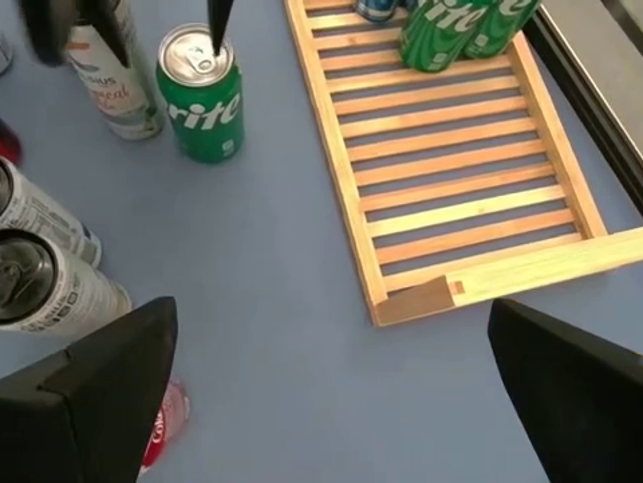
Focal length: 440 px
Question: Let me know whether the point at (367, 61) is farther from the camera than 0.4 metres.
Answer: yes

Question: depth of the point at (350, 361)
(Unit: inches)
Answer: approx. 15.4 inches

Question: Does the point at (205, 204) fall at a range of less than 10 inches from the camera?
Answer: no

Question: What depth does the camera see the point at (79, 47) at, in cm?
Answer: approx. 29.1 centimetres

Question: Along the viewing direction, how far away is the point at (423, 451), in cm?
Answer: approx. 37.9 centimetres

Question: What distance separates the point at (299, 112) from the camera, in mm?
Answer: approx. 455 millimetres

